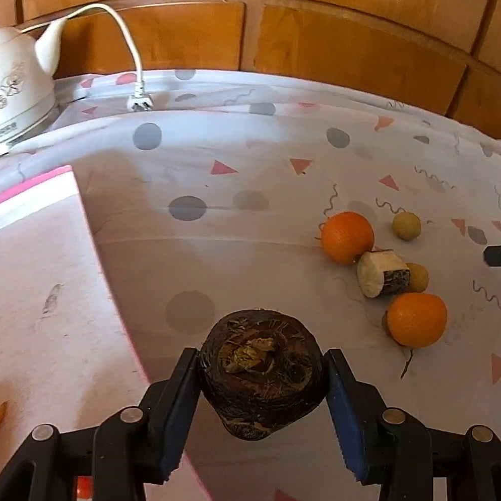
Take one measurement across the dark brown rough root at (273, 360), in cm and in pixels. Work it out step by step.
Actual size ≈ 4.4 cm
Edges: (205, 397), (315, 339)
Size in pixels = sqrt((315 - 205)^2 + (397 - 339)^2) = 124 px
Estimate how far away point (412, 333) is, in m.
0.172
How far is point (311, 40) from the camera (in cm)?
36.1
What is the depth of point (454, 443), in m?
0.064
